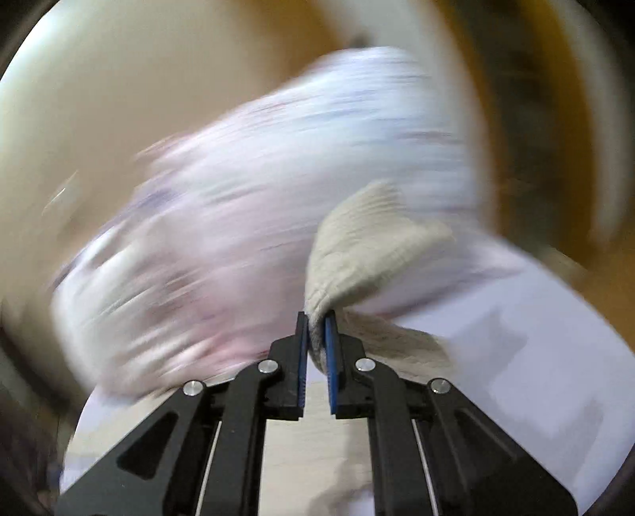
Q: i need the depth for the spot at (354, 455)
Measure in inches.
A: About 7.9 inches.
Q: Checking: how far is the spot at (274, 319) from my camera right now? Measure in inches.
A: About 12.6 inches.
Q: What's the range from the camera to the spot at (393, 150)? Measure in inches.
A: About 9.5 inches.
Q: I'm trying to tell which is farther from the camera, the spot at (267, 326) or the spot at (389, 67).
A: The spot at (267, 326).
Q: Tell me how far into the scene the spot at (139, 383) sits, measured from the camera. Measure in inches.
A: About 13.9 inches.
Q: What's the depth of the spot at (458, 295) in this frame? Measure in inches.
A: About 13.0 inches.
